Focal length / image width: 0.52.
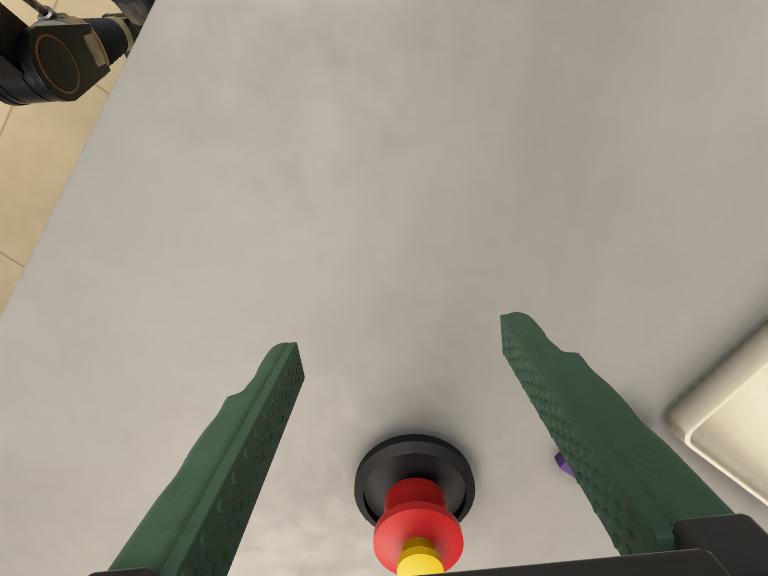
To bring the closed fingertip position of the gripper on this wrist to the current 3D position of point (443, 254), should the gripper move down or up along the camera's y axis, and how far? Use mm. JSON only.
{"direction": "up", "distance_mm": 45}

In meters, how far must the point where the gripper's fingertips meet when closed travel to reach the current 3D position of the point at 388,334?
0.116

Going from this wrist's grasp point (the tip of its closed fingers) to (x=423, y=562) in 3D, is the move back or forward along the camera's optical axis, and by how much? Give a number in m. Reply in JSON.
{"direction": "forward", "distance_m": 0.076}

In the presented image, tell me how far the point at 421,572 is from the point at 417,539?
0.017 meters

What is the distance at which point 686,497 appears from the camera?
0.233ft

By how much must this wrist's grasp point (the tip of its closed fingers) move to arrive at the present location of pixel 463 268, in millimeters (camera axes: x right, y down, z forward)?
(45, -36, 101)

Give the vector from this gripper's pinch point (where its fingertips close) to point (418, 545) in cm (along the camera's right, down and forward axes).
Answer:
(1.5, 13.3, 8.5)

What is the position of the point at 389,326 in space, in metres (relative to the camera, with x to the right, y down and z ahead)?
(0.004, 0.026, 0.281)

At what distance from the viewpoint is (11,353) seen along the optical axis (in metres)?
0.291

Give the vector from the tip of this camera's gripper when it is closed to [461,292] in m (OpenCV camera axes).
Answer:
(0.045, -0.021, 0.106)

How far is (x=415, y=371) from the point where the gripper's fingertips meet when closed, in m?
0.130

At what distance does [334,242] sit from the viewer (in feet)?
0.866

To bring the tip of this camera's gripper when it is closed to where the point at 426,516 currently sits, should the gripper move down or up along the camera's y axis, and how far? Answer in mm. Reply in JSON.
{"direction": "down", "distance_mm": 118}

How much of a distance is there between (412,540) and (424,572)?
0.018 metres

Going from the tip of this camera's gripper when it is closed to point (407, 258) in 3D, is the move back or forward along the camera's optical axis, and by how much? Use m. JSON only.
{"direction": "forward", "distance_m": 0.100}

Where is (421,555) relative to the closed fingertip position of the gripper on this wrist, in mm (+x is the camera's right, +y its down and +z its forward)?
(16, 134, 76)

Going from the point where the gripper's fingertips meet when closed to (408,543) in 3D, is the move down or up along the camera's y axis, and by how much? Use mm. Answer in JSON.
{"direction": "down", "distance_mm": 135}

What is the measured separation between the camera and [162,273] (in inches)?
10.71

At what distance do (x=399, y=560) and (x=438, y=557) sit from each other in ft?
0.077

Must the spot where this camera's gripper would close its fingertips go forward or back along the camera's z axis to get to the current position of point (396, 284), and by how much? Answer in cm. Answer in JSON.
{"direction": "forward", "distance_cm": 10.5}
